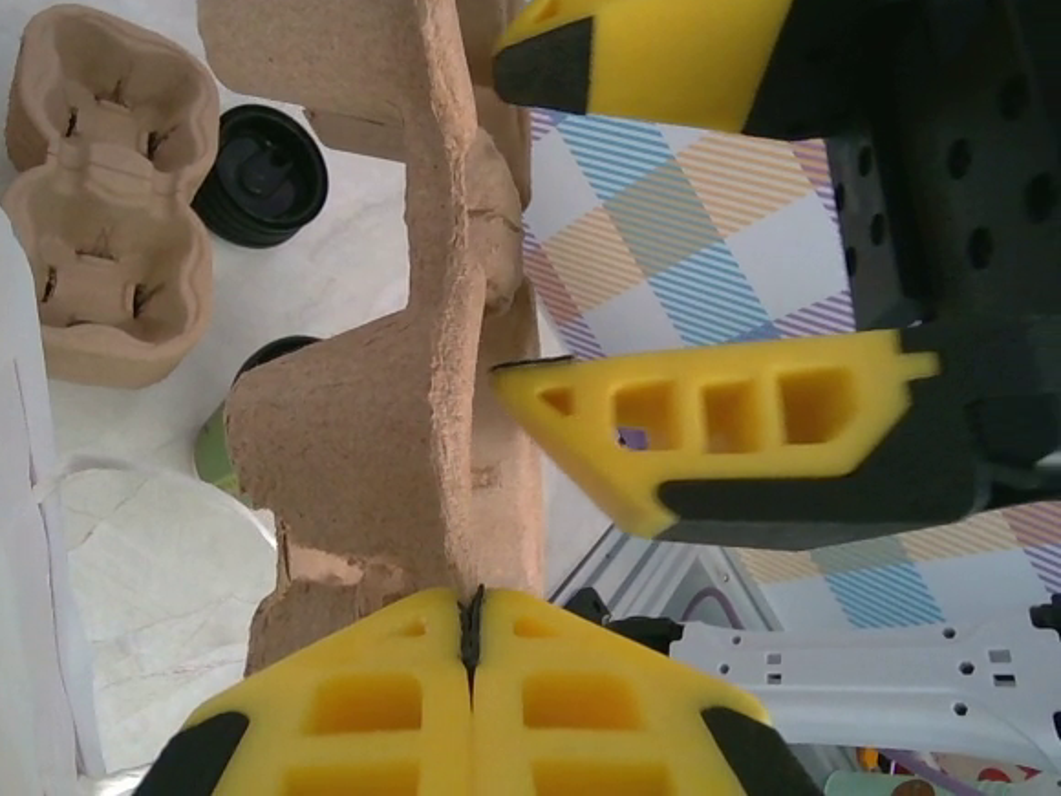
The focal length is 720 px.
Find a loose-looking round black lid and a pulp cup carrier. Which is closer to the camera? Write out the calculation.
Loose-looking round black lid: at (260, 174), depth: about 50.4 cm
Pulp cup carrier: at (385, 449), depth: about 9.4 cm
Comparison: 9.4 < 50.4
Closer: pulp cup carrier
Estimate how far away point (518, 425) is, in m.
0.135
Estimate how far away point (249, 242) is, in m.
0.504
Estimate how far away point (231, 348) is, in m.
0.490
